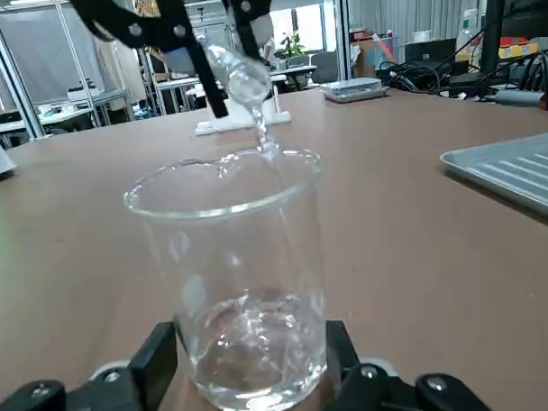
[request] Report the depth value at point column 123, row 294. Round it.
[reply] 0.25 meters
[request] What is the Euclidean distance between the tube seen at column 240, row 76 and point column 447, row 267? Round it.
[reply] 0.18 meters
[request] Quick one: depth of the tube seen at column 240, row 76? Round it.
[reply] 0.23 meters
